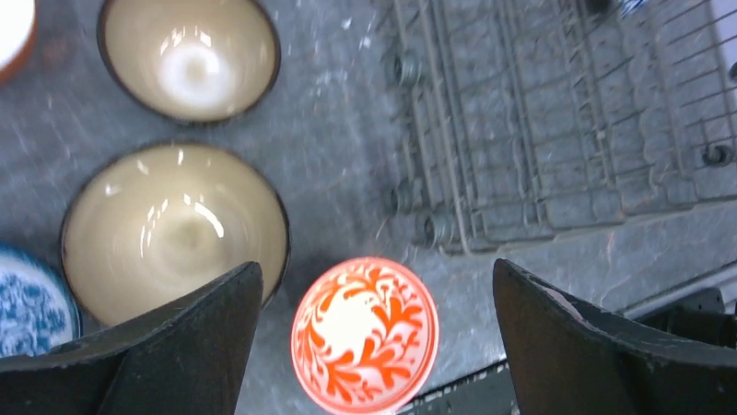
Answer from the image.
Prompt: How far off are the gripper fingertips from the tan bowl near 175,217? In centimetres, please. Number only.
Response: 20.5

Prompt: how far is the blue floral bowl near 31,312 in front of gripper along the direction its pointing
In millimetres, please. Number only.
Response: 38

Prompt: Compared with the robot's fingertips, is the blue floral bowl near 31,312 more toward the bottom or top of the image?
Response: bottom

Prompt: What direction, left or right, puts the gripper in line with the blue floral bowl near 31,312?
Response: left

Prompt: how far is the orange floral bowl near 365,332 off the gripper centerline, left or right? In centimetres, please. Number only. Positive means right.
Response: -1.1

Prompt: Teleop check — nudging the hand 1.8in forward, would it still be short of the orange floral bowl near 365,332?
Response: yes

